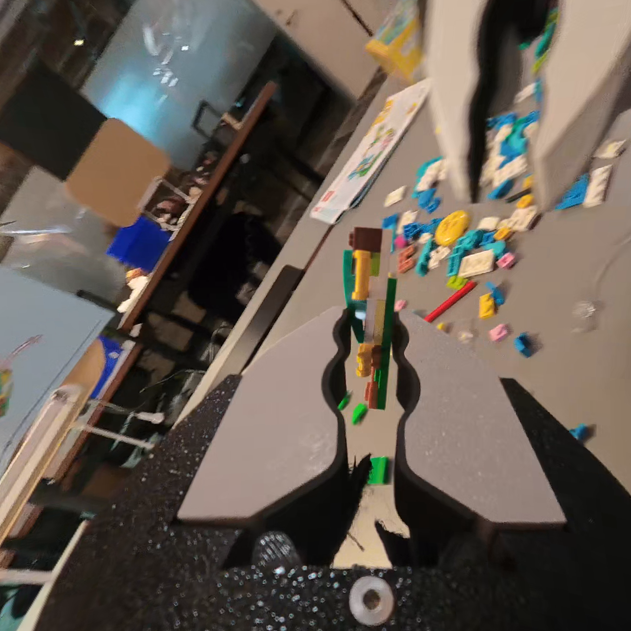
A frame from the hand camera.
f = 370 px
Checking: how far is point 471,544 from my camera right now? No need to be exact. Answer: 2 inches
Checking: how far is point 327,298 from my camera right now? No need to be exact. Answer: 17 inches
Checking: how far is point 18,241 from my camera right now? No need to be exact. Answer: 137 inches
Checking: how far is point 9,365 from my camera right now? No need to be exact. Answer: 16 inches
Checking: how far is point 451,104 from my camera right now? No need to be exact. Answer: 5 inches
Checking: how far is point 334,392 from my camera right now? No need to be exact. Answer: 4 inches
